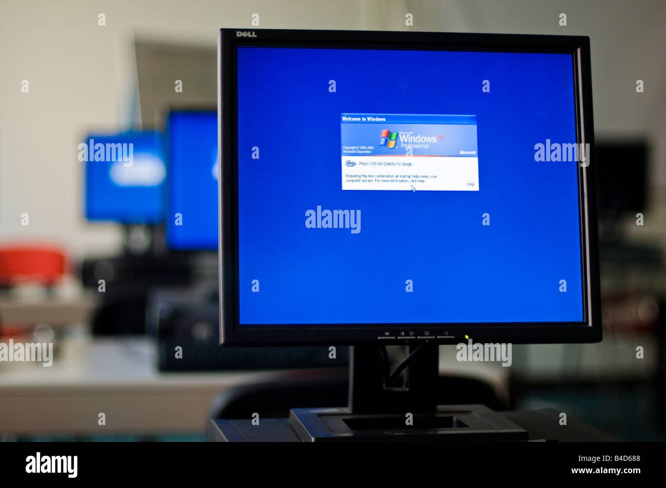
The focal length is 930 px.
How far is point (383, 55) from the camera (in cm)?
95.1
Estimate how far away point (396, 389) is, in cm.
97.9
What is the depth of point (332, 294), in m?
0.93
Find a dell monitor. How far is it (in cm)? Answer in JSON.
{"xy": [405, 188], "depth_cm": 93.9}
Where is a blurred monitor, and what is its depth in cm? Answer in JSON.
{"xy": [192, 179], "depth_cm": 174.8}
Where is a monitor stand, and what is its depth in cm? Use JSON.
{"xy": [399, 407], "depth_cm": 97.6}
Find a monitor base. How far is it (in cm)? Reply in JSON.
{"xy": [405, 425], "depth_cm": 95.1}
